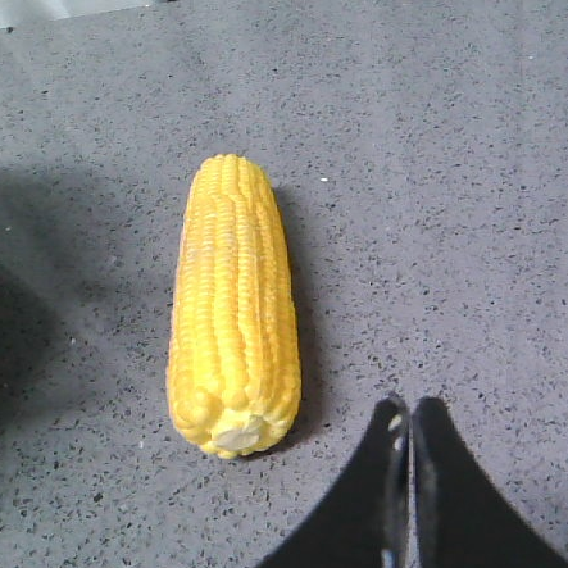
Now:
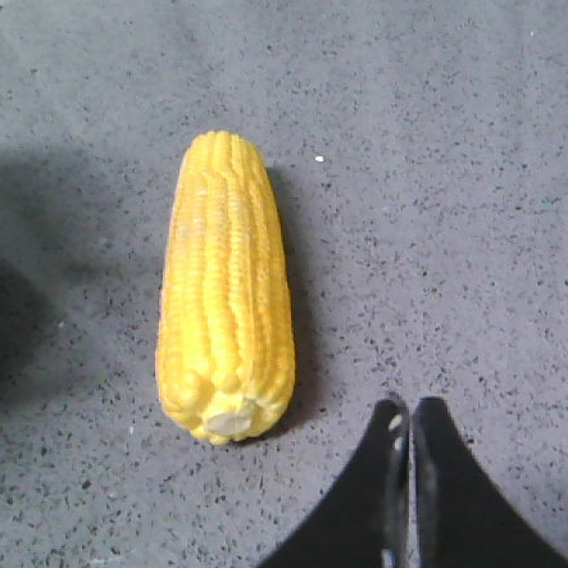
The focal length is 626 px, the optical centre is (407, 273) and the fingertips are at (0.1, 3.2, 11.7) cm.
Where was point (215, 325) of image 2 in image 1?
[224, 345]
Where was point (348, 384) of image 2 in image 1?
[351, 400]
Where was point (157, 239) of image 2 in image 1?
[166, 257]
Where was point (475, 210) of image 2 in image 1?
[475, 231]
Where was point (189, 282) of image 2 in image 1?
[199, 303]
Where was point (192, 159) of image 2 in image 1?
[202, 182]
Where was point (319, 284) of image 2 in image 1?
[324, 302]
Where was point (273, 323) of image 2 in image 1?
[280, 342]
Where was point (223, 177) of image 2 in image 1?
[232, 200]
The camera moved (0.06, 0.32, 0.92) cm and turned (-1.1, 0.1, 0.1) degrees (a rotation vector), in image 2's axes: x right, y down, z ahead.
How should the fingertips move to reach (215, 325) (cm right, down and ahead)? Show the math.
In image 1: (224, 345)
Lens distortion: small
Corrected for the turn = (224, 345) rotated by (1.1, -0.1, -0.1) degrees = (223, 333)
Parallax in x = 223 - 215 = 8 px, too small to triangulate
Depth: about 22.6 cm
Right of the camera = (x - centre x) * depth / focal length = (215 - 407) * 22.6 / 626 = -6.9 cm
Down from the camera = (y - centre y) * depth / focal length = (325 - 273) * 22.6 / 626 = 1.9 cm
Offset = (right, down, depth) - fingertips = (-6.9, 1.9, 22.6) - (0.1, 3.2, 11.7) = (-7.0, -1.3, 10.9) cm
If I closed now, would that point be between the fingertips? no
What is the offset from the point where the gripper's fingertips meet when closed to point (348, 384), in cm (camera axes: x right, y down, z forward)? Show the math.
In image 1: (351, 400)
Lens distortion: small
Corrected for the turn = (351, 400) rotated by (1.1, -0.1, -0.1) degrees = (350, 388)
Parallax in y = 388 - 384 = 4 px, too small to triangulate
Depth: about 26.1 cm
Right of the camera = (x - centre x) * depth / focal length = (348 - 407) * 26.1 / 626 = -2.5 cm
Down from the camera = (y - centre y) * depth / focal length = (384 - 273) * 26.1 / 626 = 4.6 cm
Offset = (right, down, depth) - fingertips = (-2.5, 4.6, 26.1) - (0.1, 3.2, 11.7) = (-2.6, 1.4, 14.4) cm
If I closed now, would that point be between the fingertips? no
